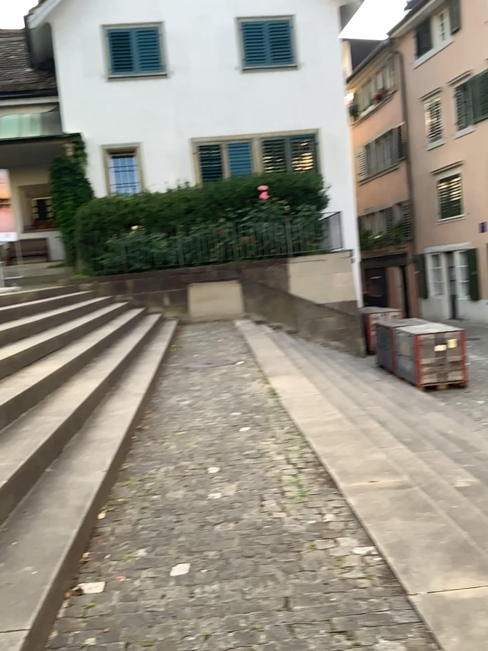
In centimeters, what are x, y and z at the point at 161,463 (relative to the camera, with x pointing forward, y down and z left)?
(401, 79, 48)

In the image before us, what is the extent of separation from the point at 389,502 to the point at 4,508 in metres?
1.64

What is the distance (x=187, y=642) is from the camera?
6.86 feet

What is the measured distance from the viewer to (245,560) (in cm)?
262

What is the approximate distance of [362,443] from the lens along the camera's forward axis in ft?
13.5

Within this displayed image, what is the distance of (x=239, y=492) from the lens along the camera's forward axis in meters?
3.41

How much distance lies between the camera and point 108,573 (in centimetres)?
257

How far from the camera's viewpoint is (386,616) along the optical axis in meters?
2.14

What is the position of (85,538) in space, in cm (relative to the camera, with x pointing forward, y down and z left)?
(272, 83, 62)

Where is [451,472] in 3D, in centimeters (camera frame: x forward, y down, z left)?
(382, 81, -114)

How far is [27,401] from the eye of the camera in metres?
4.42

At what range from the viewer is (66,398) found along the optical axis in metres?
4.78

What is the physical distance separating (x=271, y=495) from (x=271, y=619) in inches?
45.4

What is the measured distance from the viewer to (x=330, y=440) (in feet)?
13.8
